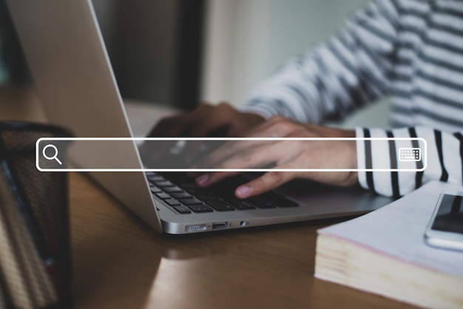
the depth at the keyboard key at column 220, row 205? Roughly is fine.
69 centimeters
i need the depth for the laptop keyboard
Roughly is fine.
71 centimeters
